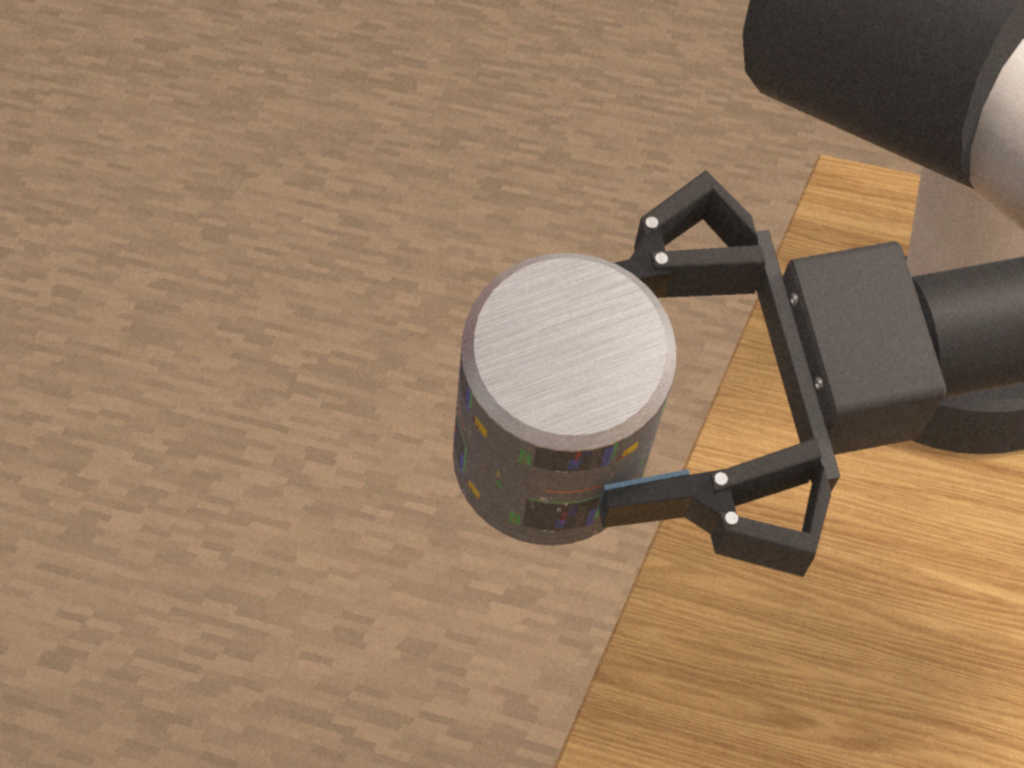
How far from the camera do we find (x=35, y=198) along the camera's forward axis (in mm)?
2677

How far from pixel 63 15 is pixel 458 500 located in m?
1.090

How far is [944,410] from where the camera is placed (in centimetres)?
105.0

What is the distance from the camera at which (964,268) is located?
0.822 m

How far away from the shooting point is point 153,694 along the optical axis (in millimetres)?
2083

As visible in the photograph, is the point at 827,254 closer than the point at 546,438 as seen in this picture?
No

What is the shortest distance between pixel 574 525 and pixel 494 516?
1.23 inches

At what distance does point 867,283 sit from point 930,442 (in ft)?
0.911

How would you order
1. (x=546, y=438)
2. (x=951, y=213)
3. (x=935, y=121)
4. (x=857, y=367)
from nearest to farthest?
(x=546, y=438)
(x=857, y=367)
(x=935, y=121)
(x=951, y=213)

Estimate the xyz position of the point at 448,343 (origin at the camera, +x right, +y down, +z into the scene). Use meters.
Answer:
(-0.071, -0.045, 2.478)

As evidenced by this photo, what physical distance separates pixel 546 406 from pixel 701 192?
0.421ft

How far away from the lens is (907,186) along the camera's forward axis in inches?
48.65

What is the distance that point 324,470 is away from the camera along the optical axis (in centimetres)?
231.8

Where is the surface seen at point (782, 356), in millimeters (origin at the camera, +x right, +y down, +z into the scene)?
(100, -10, 818)

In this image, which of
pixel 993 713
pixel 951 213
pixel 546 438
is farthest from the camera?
pixel 951 213

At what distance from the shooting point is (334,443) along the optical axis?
2.350 meters

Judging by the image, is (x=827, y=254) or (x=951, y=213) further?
(x=951, y=213)

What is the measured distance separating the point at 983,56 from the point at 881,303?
10.6cm

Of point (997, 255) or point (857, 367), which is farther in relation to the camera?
point (997, 255)

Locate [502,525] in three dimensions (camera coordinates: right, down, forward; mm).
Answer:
(-4, 53, 832)

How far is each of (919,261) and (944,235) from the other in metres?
0.027

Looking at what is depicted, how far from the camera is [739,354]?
1.124m

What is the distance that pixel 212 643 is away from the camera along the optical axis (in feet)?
6.996
